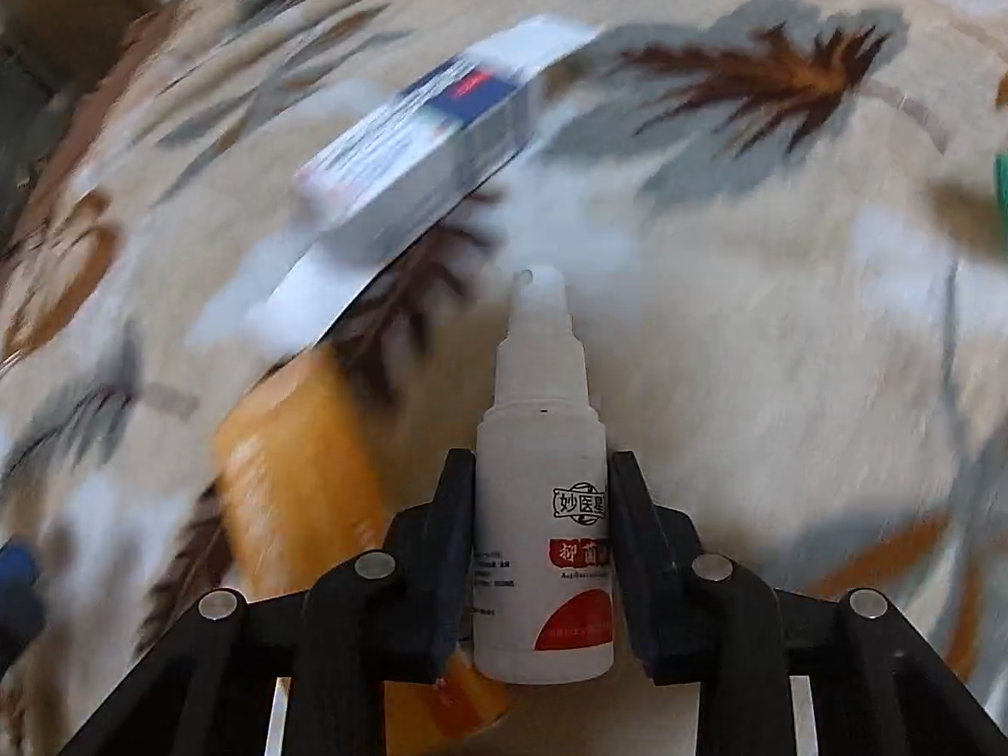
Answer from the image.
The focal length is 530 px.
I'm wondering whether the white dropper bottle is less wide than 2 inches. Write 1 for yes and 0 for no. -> 1
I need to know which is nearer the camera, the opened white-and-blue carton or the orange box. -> the orange box
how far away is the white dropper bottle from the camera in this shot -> about 4.3 inches
